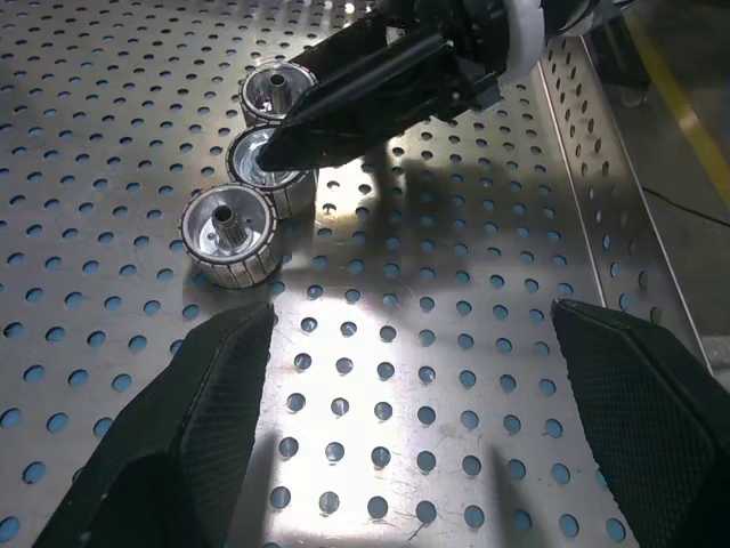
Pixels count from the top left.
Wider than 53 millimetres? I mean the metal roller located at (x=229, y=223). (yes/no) No.
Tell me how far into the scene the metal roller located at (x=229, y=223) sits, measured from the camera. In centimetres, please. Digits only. 15.8
